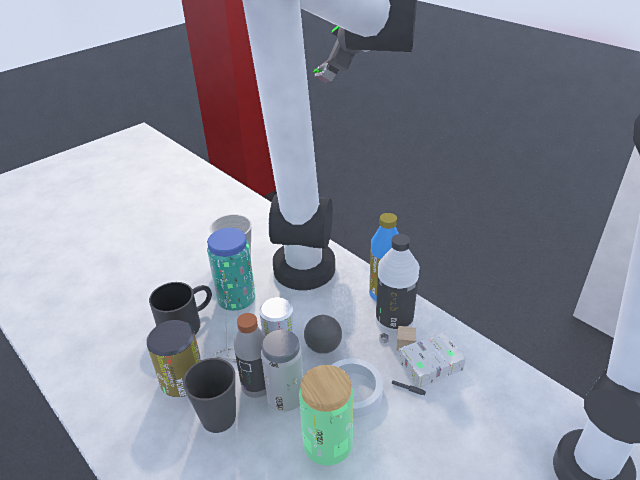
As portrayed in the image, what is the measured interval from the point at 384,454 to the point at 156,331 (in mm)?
395

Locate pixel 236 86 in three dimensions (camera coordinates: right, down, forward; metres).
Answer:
(-0.381, -0.701, 2.515)

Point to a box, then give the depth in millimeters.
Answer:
(431,359), 907 millimeters

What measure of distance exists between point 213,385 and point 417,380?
0.326 meters

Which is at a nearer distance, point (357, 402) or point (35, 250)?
point (357, 402)

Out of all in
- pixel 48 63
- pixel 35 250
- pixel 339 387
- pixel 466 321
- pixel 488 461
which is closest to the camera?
pixel 339 387

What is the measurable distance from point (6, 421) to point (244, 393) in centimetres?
143.0

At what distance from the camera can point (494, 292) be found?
2328mm

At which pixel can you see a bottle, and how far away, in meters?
(250, 355), 0.828 meters

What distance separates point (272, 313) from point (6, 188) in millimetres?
959

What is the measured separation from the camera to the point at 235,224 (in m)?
1.140

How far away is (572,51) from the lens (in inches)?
178.44

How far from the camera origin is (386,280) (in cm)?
92.1

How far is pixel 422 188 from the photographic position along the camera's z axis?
2974 mm

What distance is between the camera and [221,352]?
96.9cm

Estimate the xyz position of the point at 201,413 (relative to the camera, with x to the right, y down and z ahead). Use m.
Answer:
(-0.173, 0.254, 0.806)

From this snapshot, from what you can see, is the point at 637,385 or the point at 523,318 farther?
the point at 523,318

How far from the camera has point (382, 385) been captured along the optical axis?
0.875 m

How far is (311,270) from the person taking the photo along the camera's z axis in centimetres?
108.2
